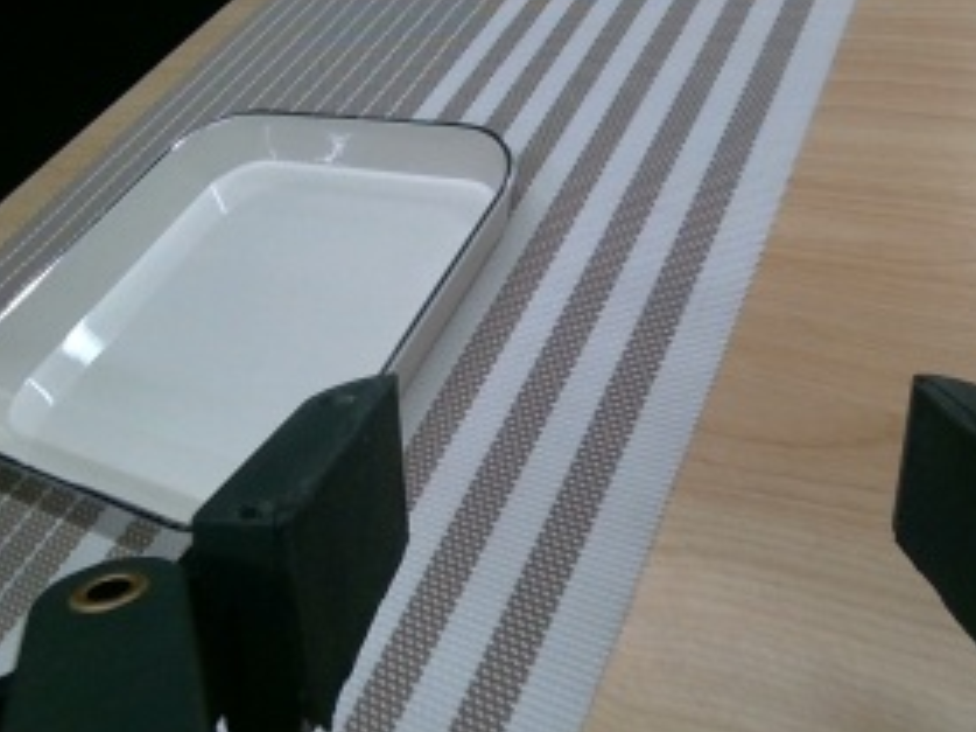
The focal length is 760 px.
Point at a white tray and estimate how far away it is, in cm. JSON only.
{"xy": [264, 281], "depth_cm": 25.4}
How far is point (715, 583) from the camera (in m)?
0.16
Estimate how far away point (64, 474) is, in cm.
22.2
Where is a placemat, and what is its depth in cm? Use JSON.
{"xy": [645, 71], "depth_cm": 27.9}
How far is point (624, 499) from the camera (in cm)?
17.7
